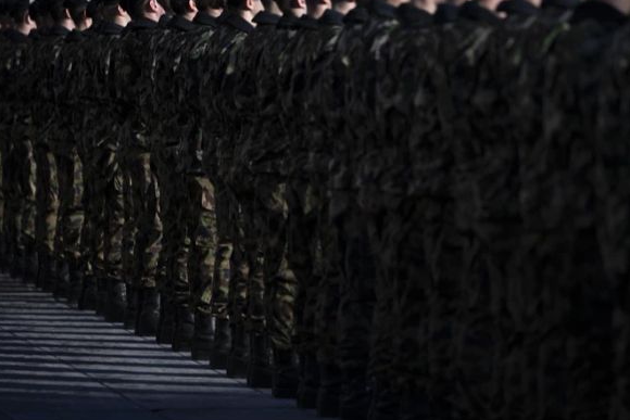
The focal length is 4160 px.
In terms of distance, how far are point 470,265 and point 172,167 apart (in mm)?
8260

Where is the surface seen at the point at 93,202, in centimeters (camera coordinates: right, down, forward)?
(-144, -5, 2717)

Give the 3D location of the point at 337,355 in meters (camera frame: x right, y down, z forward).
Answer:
(0.10, 0.63, 18.00)

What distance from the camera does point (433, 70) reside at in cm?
1546

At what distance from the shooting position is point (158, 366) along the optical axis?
22.3m

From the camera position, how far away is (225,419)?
18.7 meters

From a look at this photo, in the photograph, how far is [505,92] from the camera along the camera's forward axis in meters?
14.4

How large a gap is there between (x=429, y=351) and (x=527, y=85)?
2.25 meters

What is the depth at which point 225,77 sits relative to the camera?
20812 mm

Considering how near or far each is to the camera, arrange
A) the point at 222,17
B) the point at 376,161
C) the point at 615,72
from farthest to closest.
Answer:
the point at 222,17 > the point at 376,161 > the point at 615,72

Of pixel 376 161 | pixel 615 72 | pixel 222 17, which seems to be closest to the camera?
pixel 615 72

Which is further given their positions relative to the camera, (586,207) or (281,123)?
(281,123)

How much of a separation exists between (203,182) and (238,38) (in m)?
1.87

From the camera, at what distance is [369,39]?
1701cm

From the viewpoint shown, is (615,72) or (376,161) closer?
(615,72)

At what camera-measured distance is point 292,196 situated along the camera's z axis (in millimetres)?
18999

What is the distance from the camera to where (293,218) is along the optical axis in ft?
62.5

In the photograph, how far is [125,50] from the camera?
82.5 feet

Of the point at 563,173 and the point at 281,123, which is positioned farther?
the point at 281,123

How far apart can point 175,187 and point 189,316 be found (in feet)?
2.43

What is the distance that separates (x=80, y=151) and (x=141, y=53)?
3044mm

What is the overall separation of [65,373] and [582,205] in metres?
8.48

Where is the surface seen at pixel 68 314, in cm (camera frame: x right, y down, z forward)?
(-161, 68, 2733)
